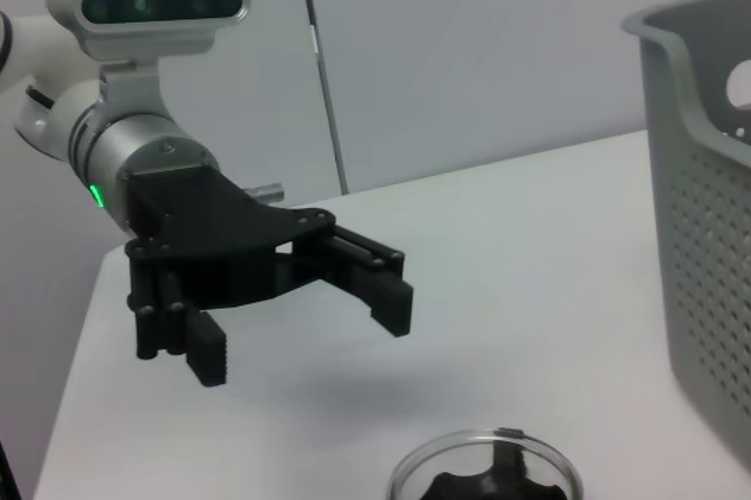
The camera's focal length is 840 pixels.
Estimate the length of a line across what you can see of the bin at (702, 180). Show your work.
Real span ≈ 20.0 cm
Edges: (686, 0), (686, 397)
Apparent span = 397 - 0 = 397 px
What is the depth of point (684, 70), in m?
0.354
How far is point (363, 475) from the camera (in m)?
0.429
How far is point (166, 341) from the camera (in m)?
0.338
